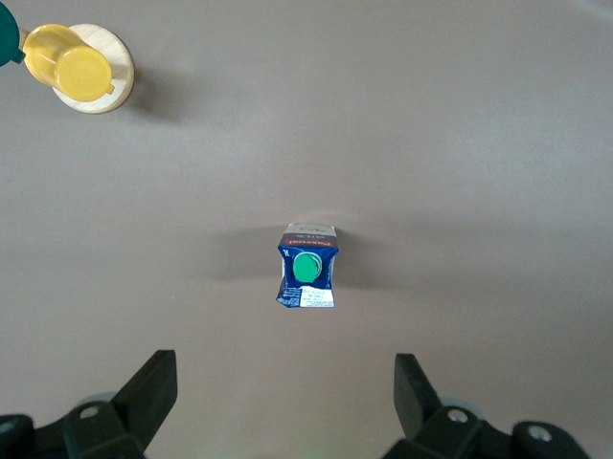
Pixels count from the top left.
1. Forward distance along the gripper's pointing direction, fingertips to the green round cap at (307, 263)?
1) 25.3 cm
2) 43.6 cm
3) 75.3 cm
1)
2. If I want the fingers aimed exactly at the green round cap at (307, 263), how do I shift them without going forward?
0.8 cm to the right, 0.7 cm up.
